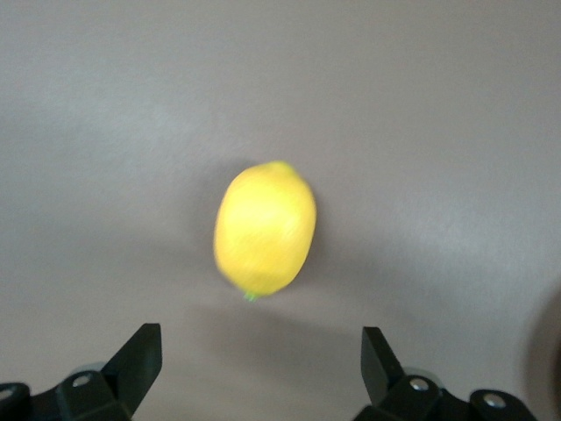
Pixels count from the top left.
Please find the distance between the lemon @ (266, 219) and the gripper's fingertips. 6.5 cm
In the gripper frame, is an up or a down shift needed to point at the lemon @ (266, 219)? up
